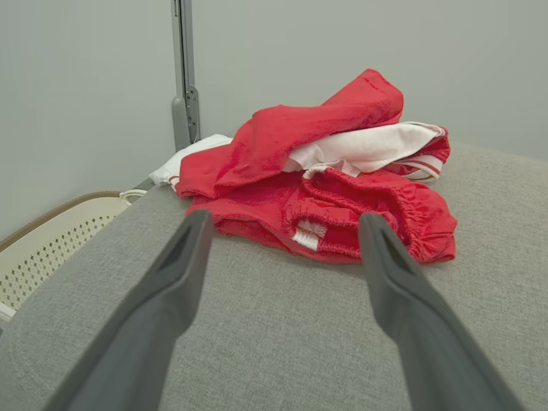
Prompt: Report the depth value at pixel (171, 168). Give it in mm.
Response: 380 mm

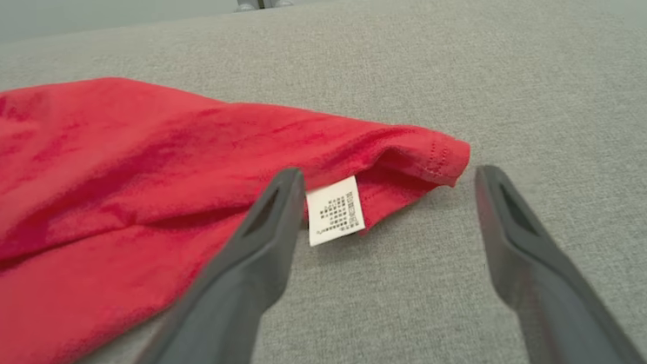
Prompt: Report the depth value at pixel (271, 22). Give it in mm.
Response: 407 mm

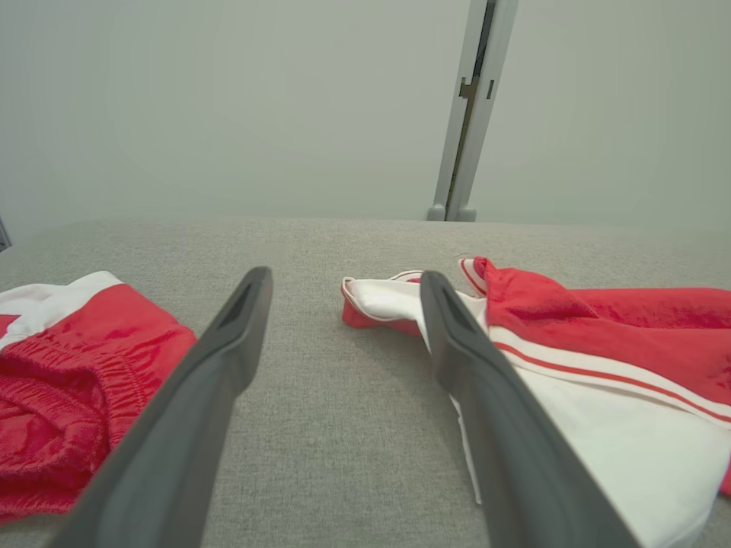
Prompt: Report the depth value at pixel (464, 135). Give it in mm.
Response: 779 mm

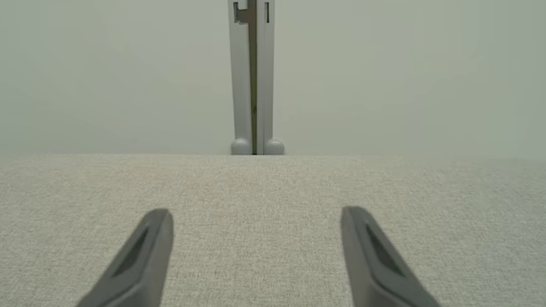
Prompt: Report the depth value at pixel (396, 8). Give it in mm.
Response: 774 mm

